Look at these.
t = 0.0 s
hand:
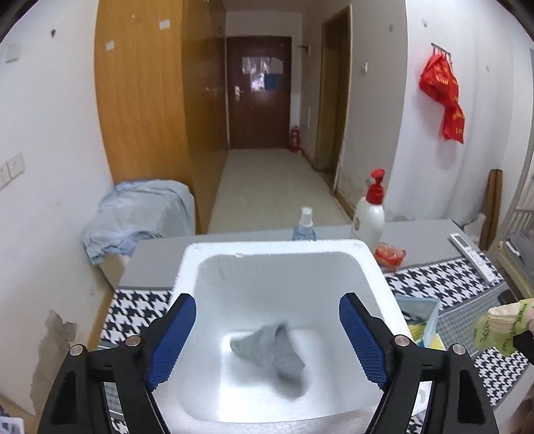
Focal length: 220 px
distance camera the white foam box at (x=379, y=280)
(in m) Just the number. 0.167
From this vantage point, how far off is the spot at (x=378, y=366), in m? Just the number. 0.056
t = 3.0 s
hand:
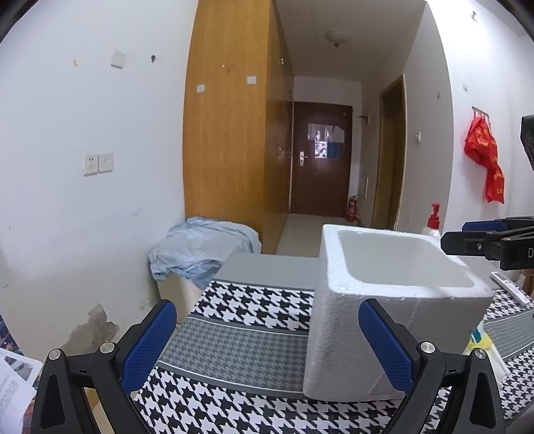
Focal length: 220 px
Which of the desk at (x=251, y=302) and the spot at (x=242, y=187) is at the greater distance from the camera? spot at (x=242, y=187)
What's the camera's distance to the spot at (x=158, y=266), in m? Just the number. 1.078
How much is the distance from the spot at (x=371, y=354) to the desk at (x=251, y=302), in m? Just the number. 0.265
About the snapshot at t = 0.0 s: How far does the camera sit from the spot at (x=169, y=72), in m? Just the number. 0.934
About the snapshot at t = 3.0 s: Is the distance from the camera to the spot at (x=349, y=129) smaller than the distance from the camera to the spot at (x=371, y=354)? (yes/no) no
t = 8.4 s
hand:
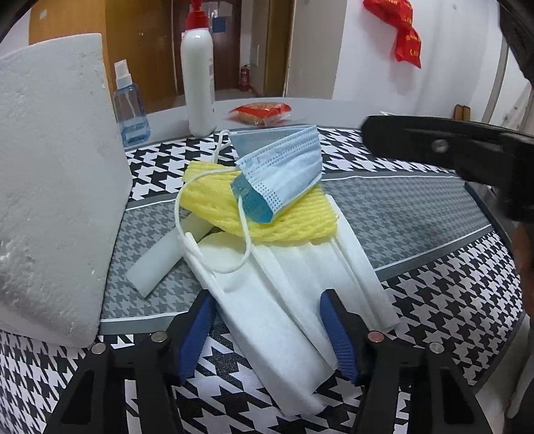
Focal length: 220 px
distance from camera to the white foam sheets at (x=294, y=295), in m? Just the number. 0.120
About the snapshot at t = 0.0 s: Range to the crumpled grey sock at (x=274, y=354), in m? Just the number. 0.218
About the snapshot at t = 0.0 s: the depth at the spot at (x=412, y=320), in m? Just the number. 0.282
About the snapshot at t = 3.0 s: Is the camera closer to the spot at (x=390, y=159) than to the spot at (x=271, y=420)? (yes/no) no
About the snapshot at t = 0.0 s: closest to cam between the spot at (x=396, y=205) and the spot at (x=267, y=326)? spot at (x=267, y=326)
